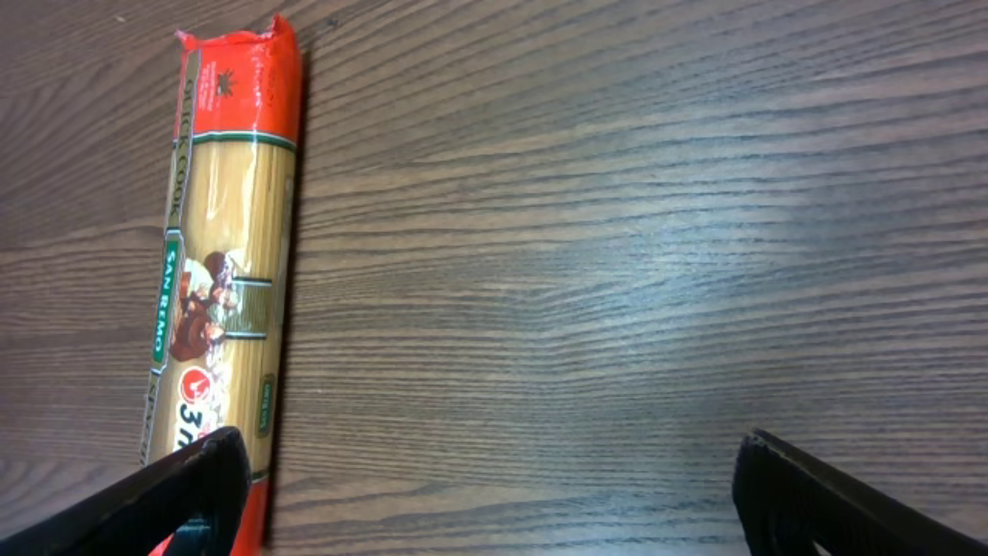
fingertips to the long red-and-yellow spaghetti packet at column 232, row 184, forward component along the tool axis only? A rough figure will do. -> About 7 in.
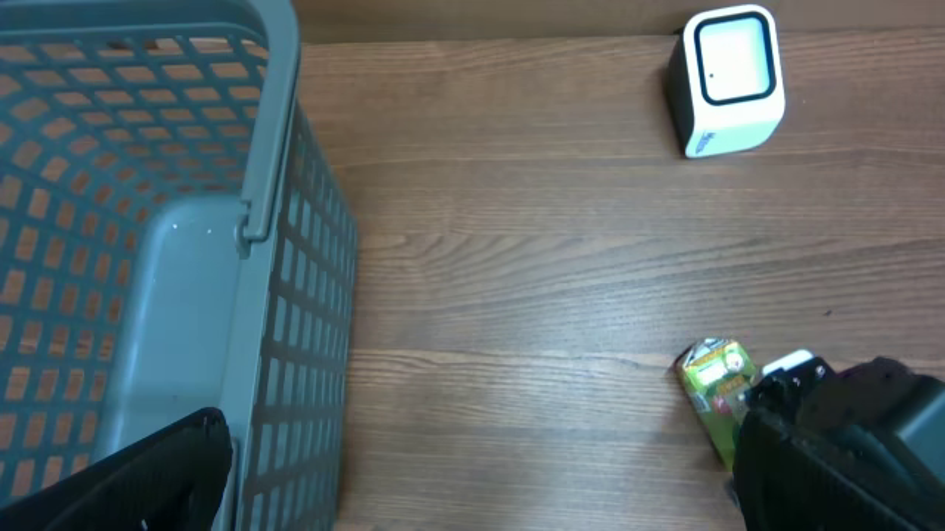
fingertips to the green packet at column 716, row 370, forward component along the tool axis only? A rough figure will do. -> About 10 in.
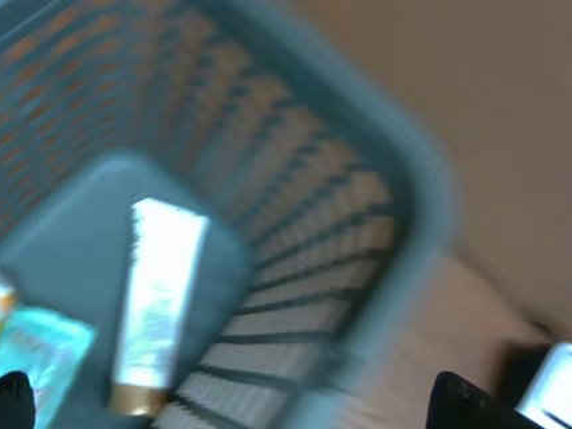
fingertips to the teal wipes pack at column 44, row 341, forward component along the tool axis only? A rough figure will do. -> About 10 in.
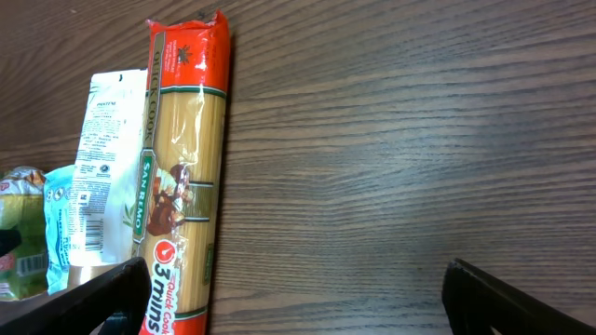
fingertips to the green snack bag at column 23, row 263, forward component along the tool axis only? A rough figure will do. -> About 6 in.
